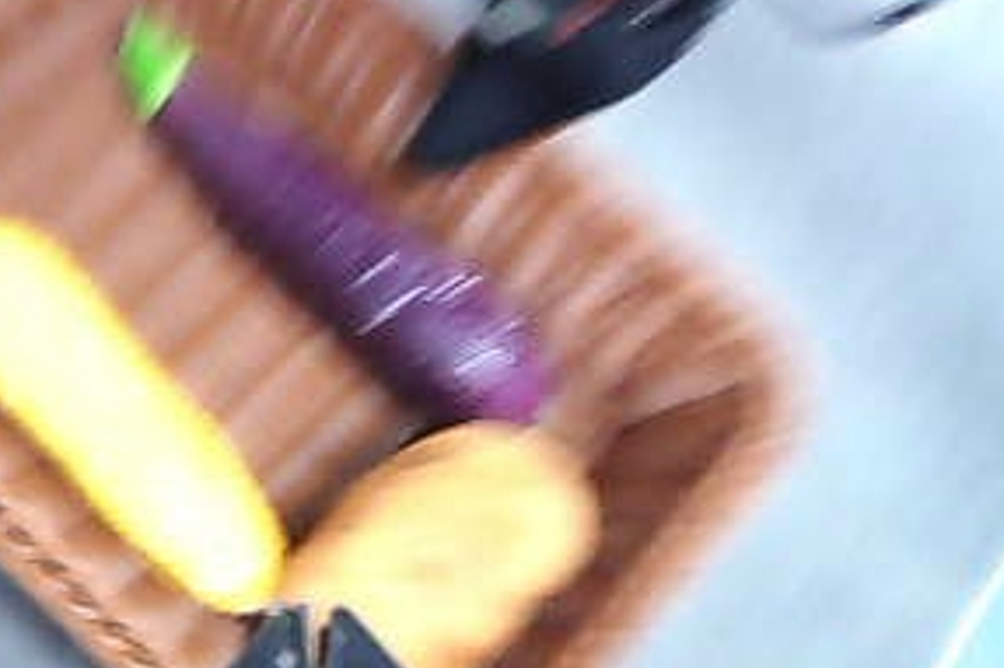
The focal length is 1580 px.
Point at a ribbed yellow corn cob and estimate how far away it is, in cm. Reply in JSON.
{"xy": [1, 295], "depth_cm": 53.1}
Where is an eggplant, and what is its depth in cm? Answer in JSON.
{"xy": [414, 306], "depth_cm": 56.7}
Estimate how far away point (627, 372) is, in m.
0.592
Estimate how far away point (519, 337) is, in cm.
57.0
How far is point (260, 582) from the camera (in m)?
0.513
